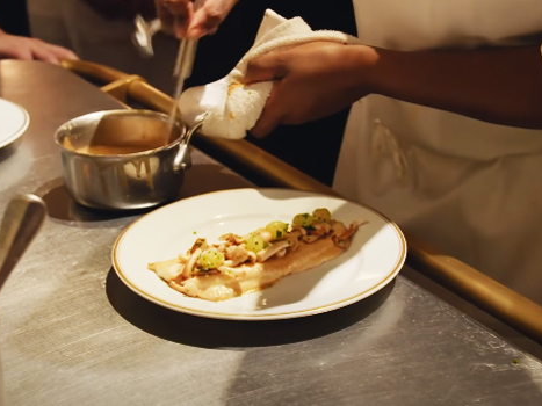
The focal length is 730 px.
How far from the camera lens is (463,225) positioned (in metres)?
1.35

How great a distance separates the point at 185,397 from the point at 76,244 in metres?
0.38

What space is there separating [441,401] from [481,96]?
0.51m

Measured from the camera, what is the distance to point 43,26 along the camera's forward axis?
2.68 metres

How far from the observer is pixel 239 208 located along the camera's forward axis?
1119 millimetres

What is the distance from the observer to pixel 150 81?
268 centimetres

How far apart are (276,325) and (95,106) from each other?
0.84m

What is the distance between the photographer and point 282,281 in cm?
96

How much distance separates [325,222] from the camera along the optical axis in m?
1.03

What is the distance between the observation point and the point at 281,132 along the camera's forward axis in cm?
210

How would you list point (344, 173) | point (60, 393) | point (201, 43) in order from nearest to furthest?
point (60, 393) < point (344, 173) < point (201, 43)

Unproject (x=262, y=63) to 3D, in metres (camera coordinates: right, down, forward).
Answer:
(-0.01, -0.22, 1.16)

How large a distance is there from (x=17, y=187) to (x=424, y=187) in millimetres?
731

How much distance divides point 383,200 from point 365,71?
0.37 metres

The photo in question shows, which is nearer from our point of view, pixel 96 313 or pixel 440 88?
pixel 96 313

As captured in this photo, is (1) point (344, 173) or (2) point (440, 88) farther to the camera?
(1) point (344, 173)

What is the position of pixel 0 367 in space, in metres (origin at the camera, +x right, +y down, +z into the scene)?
(-0.23, 0.14, 0.61)

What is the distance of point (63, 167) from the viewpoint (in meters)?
1.11

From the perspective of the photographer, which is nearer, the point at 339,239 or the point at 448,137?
the point at 339,239

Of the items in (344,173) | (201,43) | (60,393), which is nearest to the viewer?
(60,393)

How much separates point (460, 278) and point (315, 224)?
0.20 m

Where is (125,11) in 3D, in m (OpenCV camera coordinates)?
(-0.49, -0.65, 2.45)

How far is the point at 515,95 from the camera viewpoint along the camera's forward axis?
1.08 meters
